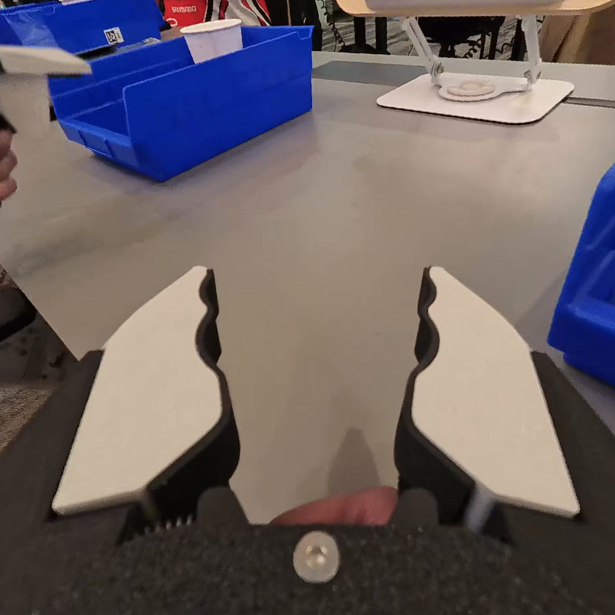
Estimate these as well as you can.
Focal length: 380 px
Prompt: How far is point (590, 280) located from point (264, 95)? Measure in centimeters. Answer in JSON.
Response: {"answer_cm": 45.1}

Prompt: Need depth of point (151, 202) from the camera. Measure in centimeters. Answer in JSON.
Response: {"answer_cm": 40.8}

Prompt: What depth does the camera see point (570, 300) at? Measure in centimeters. Answer in JSON.
Response: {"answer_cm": 16.1}

